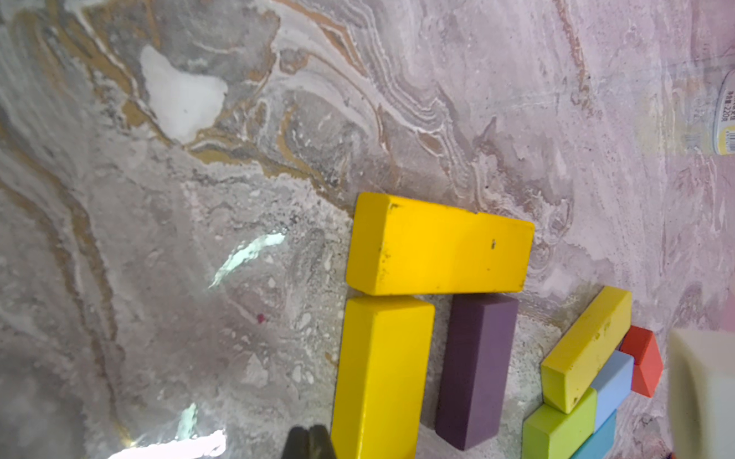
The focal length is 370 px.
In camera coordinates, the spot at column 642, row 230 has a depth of 32.2cm.
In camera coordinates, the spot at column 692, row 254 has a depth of 43.1cm.
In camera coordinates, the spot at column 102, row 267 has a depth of 7.8cm.
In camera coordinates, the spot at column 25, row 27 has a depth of 6.3cm.
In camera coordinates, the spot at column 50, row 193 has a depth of 6.9cm.
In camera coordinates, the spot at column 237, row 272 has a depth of 10.1cm.
